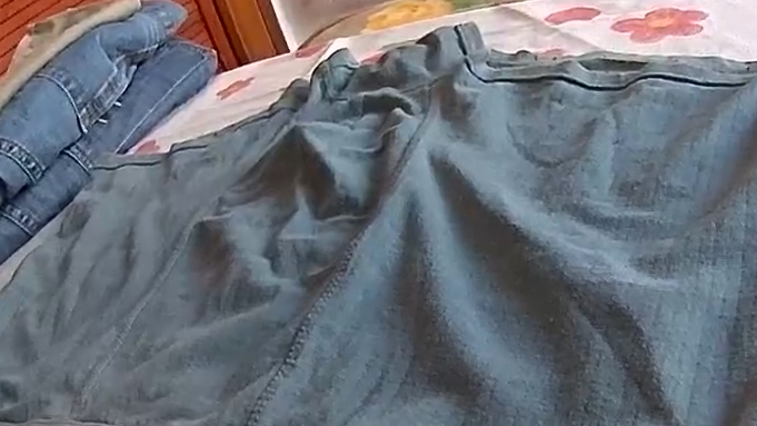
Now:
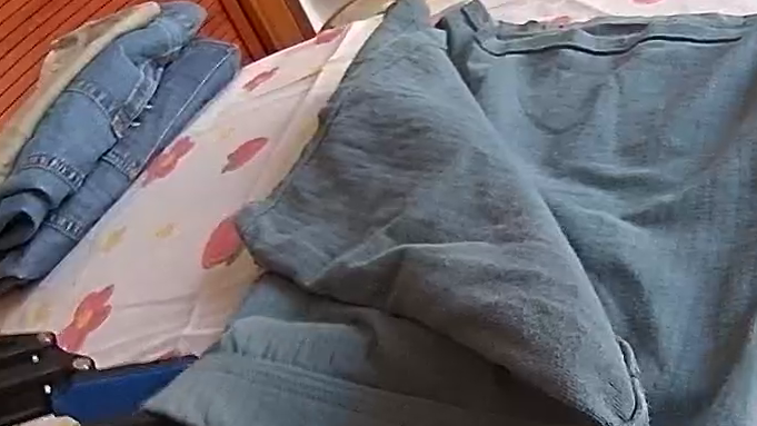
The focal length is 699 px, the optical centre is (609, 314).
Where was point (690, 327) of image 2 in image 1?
[697, 379]
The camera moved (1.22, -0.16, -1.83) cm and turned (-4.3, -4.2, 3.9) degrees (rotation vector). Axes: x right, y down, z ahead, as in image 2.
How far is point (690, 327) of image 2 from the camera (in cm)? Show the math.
In image 1: (697, 379)
Lens distortion: small
With the camera's turn undone = (697, 379) rotated by (4.3, 4.2, -3.9) degrees = (752, 319)
Disparity in x = 752 - 690 = 62 px
Pixels from centre = 752 - 609 = 143 px
Depth = (focal length * move right - pixels from centre * move ahead) / disparity = (699 * 1.22 - 143 * (-1.83)) / 62 = (852.78 - (-261.69)) / 62 = 1114.47 / 62 = 18.0 cm
